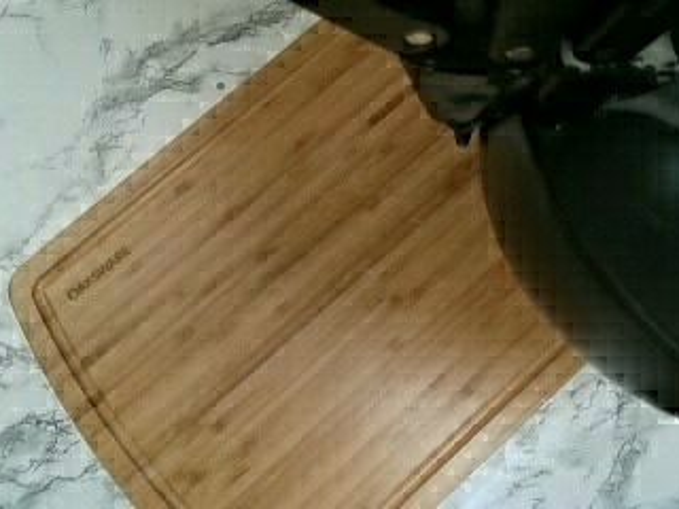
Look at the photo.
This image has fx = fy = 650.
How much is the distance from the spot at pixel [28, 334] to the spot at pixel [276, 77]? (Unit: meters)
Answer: 0.242 meters.
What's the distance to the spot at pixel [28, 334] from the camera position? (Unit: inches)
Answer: 17.5 inches.
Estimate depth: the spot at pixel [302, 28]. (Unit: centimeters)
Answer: 48.8 centimeters.
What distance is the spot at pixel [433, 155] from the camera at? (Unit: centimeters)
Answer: 44.6 centimeters.
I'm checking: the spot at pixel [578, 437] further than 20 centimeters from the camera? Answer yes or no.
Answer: Yes.
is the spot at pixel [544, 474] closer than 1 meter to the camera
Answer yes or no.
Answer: Yes.
